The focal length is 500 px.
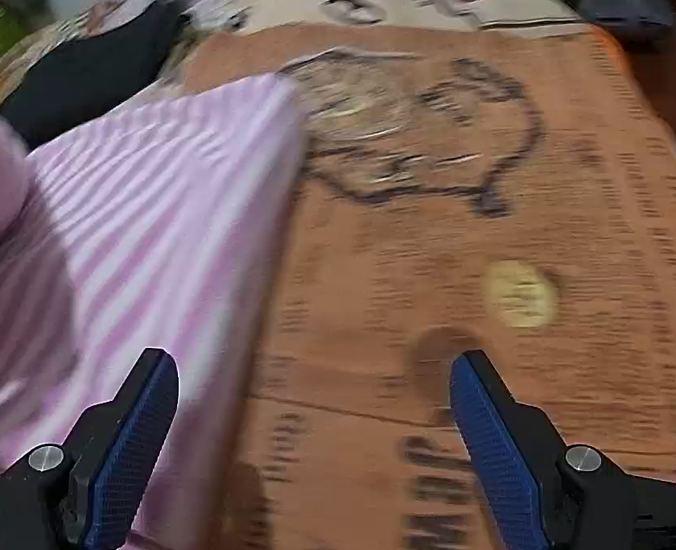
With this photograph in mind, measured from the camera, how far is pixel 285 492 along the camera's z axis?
0.145 meters

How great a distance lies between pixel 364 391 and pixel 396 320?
0.119ft

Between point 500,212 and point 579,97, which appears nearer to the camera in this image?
point 500,212

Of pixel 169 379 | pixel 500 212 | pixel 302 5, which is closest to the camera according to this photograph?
pixel 169 379

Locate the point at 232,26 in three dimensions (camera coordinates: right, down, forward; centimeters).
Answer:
(-10.7, -25.6, 45.9)

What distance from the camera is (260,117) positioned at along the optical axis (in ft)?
0.812

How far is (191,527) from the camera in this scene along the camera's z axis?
0.127 meters

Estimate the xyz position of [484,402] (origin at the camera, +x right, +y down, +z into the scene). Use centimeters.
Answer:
(3.0, 2.6, 9.6)

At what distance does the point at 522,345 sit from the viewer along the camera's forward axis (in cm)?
19.5

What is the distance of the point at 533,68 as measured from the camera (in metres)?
0.384

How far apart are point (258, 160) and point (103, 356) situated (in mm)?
114

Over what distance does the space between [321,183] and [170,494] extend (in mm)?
179

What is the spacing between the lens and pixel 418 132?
325 millimetres

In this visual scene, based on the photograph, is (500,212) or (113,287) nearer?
(113,287)

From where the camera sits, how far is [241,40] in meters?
0.443

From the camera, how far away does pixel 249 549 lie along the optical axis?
0.434 ft

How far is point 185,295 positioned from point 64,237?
0.269 ft

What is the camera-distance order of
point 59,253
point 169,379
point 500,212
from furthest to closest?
point 500,212 > point 59,253 > point 169,379

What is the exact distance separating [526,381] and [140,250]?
0.162 m

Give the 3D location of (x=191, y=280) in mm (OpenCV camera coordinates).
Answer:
(-52, 2, 172)

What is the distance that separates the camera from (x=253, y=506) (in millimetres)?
141

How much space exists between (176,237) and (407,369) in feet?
0.339

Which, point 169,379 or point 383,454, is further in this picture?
point 383,454
